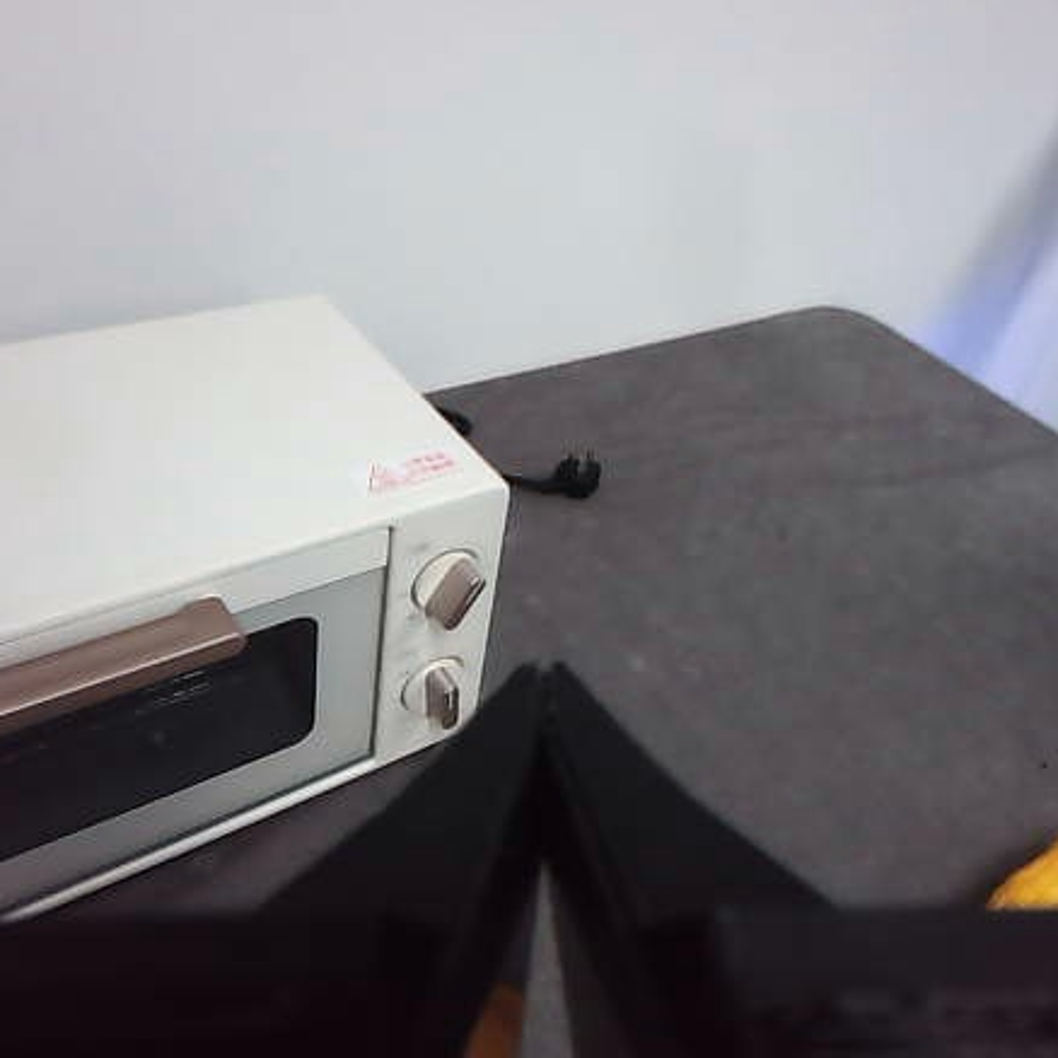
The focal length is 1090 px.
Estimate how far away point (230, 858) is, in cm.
57.2
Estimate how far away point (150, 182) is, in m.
0.73
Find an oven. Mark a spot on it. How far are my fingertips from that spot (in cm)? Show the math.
Where the fingertips would meet: pixel (549, 743), depth ~ 12.3 cm
Oven: pixel (109, 551), depth ~ 44.5 cm
Ahead = object depth - fingertip depth = 44.5 - 12.3 = 32.2 cm
Right of the fingertips ~ -17.5 cm
Down from the fingertips ~ 0.0 cm
Straight-line distance = sqrt(ahead**2 + right**2 + down**2) = sqrt(32.2**2 + (-17.5)**2 + 0.0**2) = 36.6 cm
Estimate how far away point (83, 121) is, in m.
0.68
